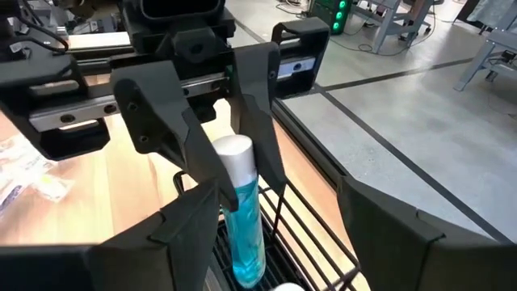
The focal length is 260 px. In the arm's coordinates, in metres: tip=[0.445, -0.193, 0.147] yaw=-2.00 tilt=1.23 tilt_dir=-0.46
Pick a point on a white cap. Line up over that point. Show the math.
White cap: pixel (236, 158)
Where the gripper would land: below the image
Error right in the image ≈ -0.020 m
Error up in the image ≈ 0.020 m
Image right, in the arm's axes = (cos(yaw), sin(yaw)) = (cos(-2.00), sin(-2.00)) = (-0.416, -0.909)
Image up, in the arm's axes = (-sin(yaw), cos(yaw)) = (0.909, -0.416)
Move = error right × image right + error up × image up = -0.020 × (-0.416, -0.909) + 0.020 × (0.909, -0.416) = (0.027, 0.010) m
New position = tip + move = (0.445, -0.193) + (0.027, 0.010) = (0.472, -0.183) m
Length of the move = √(0.027² + 0.010²) = 0.029 m
Lined up before moving (within 0.02 m)? 0.029 ≥ 0.02, so no
